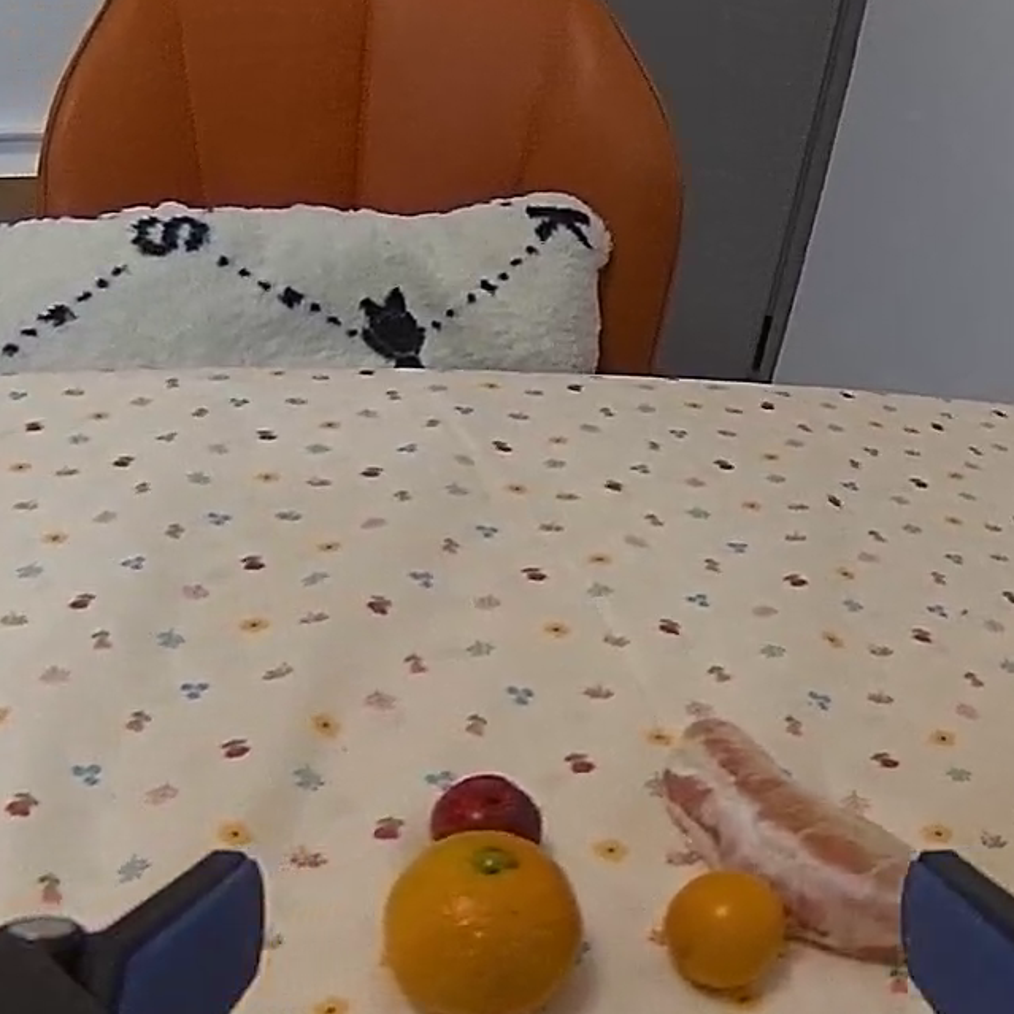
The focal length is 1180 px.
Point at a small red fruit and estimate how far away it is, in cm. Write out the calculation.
Location: (486, 806)
Edges: (434, 806), (538, 809)
Apparent size = sqrt((538 - 434)**2 + (809 - 806)**2) = 104 px
Real size ~ 2.4 cm
Distance = focal length * real size / apparent size = 1180 * 2.4 / 104 = 27.2 cm
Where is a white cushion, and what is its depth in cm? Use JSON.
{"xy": [272, 283], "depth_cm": 73.2}
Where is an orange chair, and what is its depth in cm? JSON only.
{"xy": [367, 115], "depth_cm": 85.4}
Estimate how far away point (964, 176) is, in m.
1.576
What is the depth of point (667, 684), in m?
0.342
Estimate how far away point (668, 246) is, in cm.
88.5
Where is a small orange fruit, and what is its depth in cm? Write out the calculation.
Location: (727, 927)
Edges: (688, 984), (760, 879)
Apparent size = sqrt((760 - 688)**2 + (984 - 879)**2) = 127 px
Real size ~ 2.7 cm
Distance = focal length * real size / apparent size = 1180 * 2.7 / 127 = 25.1 cm
